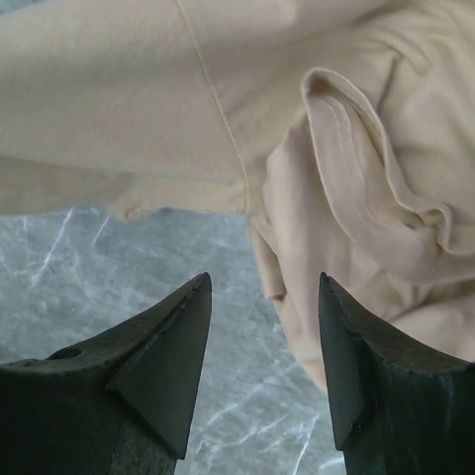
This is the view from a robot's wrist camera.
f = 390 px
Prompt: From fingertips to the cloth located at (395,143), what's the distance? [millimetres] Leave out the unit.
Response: 123

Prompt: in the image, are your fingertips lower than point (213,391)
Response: no

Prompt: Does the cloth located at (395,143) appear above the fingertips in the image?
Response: yes

